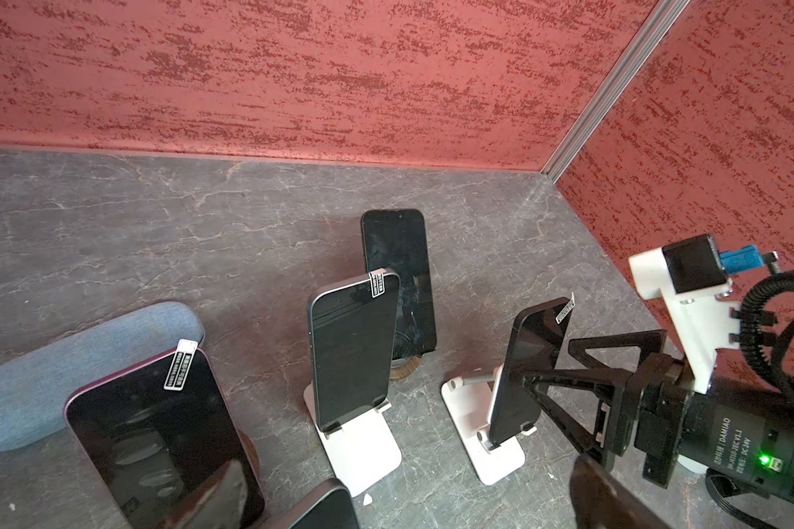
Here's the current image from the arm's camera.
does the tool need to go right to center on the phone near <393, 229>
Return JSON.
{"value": false}

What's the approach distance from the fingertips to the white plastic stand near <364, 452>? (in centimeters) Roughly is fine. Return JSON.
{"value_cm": 16}

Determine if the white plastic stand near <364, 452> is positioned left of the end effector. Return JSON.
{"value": true}

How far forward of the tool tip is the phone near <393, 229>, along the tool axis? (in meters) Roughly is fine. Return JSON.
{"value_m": 0.27}

